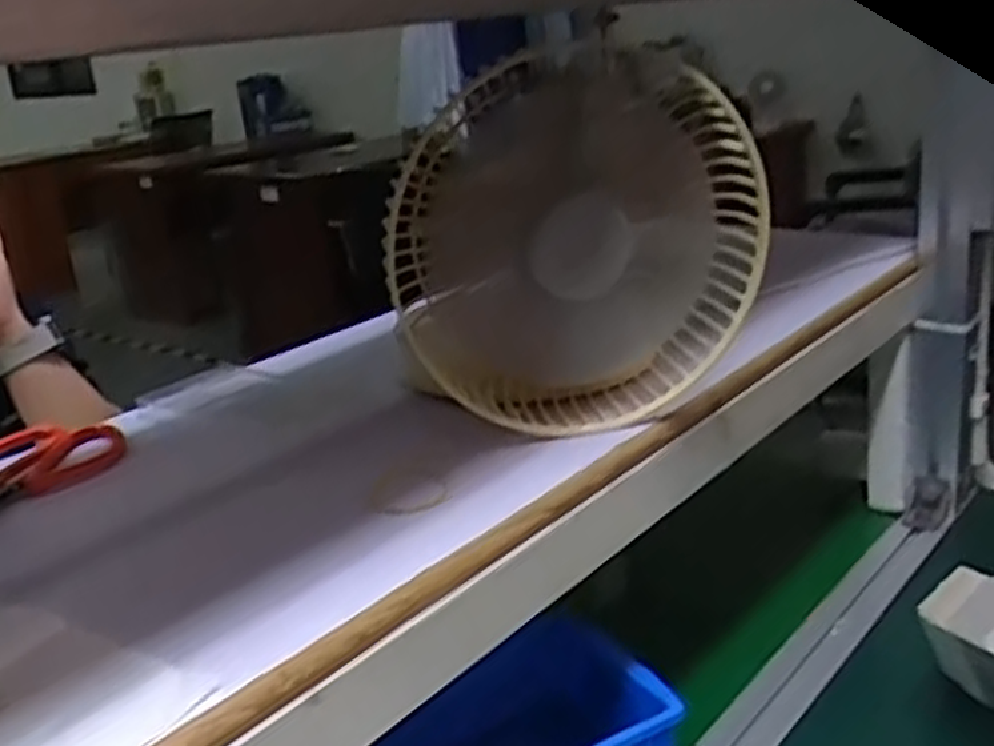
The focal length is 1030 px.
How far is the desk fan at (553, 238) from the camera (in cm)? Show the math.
Edges: (583, 39), (580, 434)
True size ≈ 21.0 cm
Apparent size = √((583 − 580)² + (434 − 39)²) = 395 px
Distance from the camera = focal length × true size ÷ apparent size = 1030 × 21.0 ÷ 395 = 54.8 cm
